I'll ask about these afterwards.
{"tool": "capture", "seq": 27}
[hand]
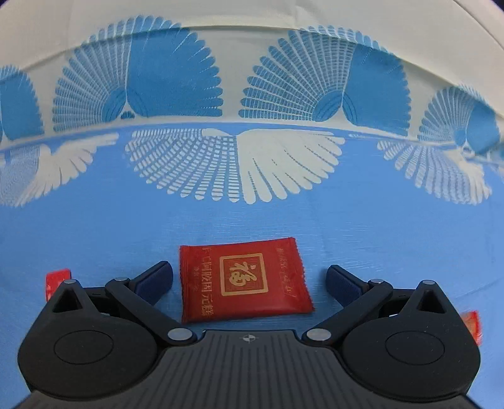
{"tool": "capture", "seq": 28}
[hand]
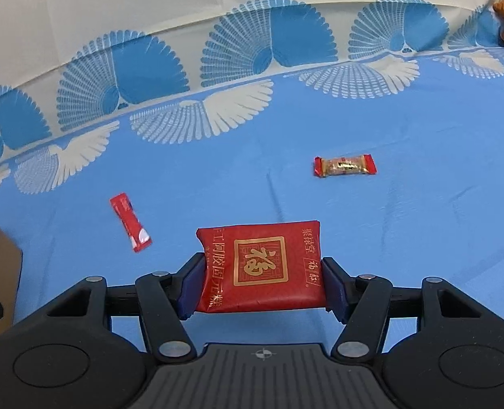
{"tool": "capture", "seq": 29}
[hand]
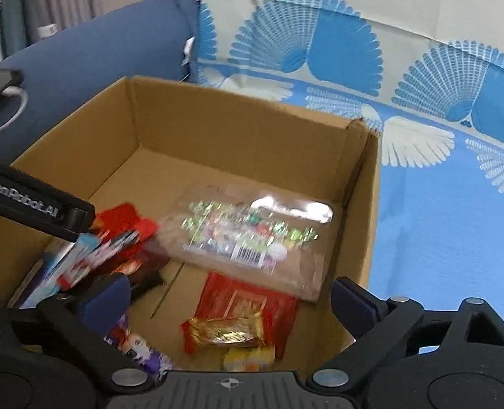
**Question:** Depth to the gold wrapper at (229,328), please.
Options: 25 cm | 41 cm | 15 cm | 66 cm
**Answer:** 25 cm

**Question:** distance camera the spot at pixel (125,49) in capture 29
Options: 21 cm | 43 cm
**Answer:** 43 cm

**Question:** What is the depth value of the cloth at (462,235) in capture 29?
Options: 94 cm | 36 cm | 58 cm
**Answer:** 36 cm

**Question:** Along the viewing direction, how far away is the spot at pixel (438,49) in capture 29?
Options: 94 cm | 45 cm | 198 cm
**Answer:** 45 cm

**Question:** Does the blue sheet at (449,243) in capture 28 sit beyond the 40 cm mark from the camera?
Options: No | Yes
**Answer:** No

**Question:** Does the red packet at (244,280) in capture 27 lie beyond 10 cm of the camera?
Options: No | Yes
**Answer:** Yes

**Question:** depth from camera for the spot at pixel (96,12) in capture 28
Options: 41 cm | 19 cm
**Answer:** 41 cm

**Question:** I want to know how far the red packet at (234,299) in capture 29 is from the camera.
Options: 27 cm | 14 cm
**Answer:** 27 cm

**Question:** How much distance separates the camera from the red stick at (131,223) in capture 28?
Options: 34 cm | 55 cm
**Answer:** 34 cm

